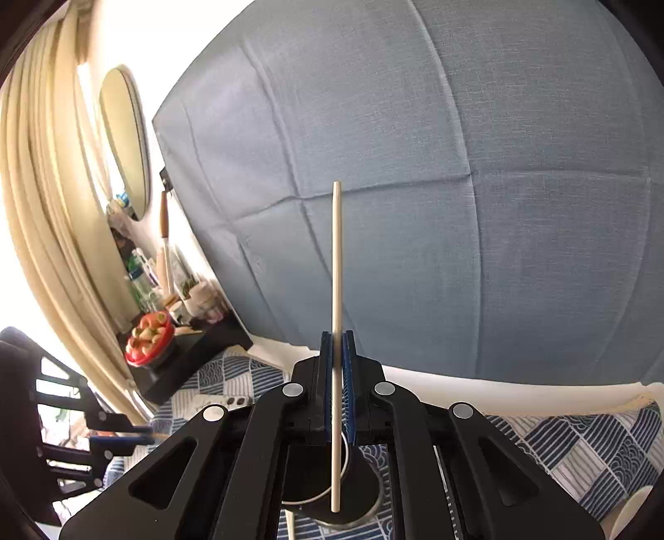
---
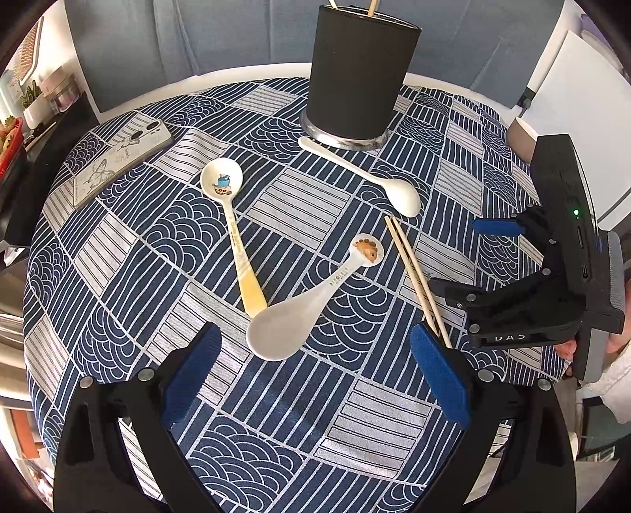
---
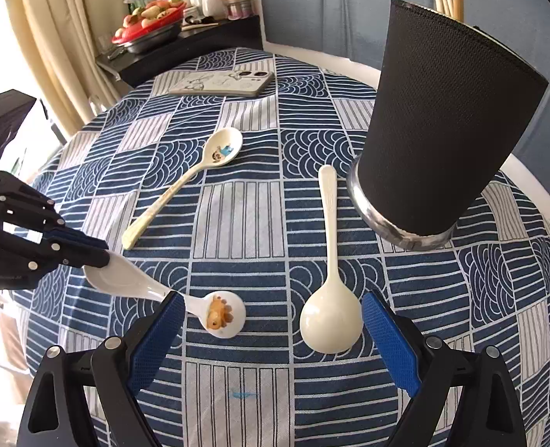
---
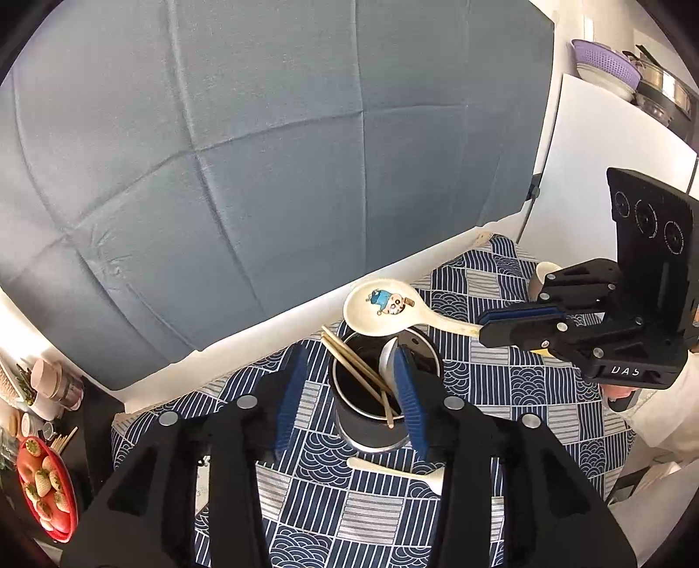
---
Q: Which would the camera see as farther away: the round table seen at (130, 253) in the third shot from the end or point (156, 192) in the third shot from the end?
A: point (156, 192) in the third shot from the end
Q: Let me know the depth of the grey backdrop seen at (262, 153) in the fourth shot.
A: ~269mm
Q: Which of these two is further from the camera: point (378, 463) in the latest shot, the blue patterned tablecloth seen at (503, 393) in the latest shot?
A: the blue patterned tablecloth seen at (503, 393) in the latest shot
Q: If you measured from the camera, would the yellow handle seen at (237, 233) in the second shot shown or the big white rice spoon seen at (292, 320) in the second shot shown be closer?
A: the big white rice spoon
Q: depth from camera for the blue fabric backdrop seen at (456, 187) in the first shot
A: ~211mm
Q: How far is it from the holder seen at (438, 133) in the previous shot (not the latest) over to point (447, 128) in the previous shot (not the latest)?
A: ~7mm
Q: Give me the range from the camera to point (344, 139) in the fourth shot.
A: ~308mm
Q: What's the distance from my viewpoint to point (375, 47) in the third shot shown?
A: ~301mm
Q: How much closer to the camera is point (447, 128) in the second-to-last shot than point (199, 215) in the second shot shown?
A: 114mm
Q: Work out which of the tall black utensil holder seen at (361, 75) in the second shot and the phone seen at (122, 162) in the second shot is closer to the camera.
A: the tall black utensil holder
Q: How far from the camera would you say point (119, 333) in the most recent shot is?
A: ~300mm
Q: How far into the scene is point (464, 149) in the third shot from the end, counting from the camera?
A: ~312mm
